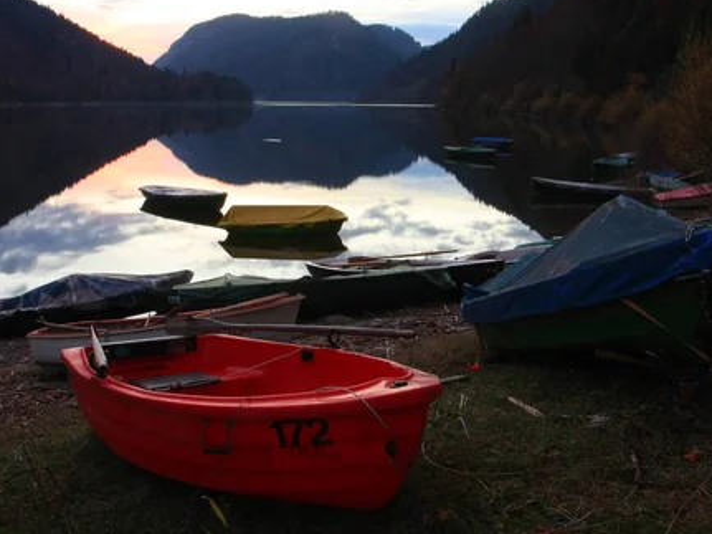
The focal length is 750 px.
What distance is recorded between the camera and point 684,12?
59.8 metres

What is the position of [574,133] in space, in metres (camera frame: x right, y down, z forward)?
(18.35, -11.28, 63.32)

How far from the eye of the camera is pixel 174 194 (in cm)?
2836

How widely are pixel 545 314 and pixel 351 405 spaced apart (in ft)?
10.4

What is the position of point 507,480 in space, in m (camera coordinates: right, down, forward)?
(1.10, 1.54, 5.46)

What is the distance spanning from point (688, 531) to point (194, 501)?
3288 millimetres

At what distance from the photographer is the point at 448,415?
6.69m

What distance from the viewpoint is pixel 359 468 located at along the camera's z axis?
4811 millimetres

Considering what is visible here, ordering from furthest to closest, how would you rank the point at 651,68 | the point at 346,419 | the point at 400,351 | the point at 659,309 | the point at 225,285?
1. the point at 651,68
2. the point at 225,285
3. the point at 400,351
4. the point at 659,309
5. the point at 346,419

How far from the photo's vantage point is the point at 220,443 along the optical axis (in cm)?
503

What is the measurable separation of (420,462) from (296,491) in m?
1.22

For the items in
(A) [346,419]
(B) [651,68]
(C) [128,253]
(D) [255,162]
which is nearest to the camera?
(A) [346,419]

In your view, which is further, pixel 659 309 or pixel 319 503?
pixel 659 309

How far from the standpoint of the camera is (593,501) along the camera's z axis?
506 centimetres

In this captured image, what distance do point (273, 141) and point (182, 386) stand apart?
6113 centimetres

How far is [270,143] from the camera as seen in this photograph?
211 ft

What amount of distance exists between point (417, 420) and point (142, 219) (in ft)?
77.6

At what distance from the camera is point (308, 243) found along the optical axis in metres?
22.1

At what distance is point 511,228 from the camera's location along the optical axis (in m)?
24.3

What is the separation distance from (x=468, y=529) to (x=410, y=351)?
16.1ft

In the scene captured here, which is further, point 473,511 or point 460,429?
point 460,429

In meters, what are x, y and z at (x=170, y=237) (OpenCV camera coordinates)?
(-5.91, -0.95, 23.69)
